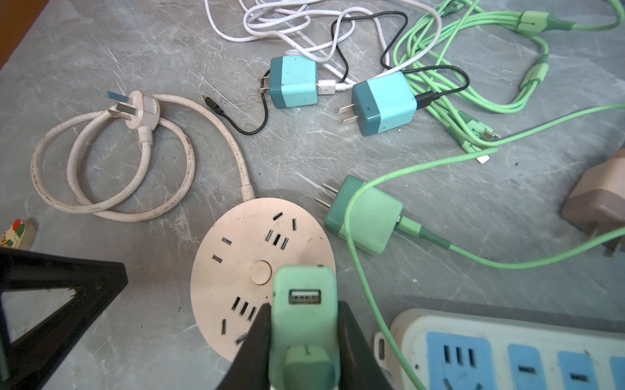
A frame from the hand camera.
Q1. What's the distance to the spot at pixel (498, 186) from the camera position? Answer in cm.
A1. around 17.7 cm

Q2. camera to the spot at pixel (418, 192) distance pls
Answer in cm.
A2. around 18.3 cm

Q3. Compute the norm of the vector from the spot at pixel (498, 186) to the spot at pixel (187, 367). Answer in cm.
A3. around 27.2 cm

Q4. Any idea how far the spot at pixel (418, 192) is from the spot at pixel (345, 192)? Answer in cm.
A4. around 6.8 cm

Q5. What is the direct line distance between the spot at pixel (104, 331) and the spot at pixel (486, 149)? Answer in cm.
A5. around 33.9 cm

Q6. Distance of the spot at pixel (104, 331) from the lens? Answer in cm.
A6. around 17.5 cm

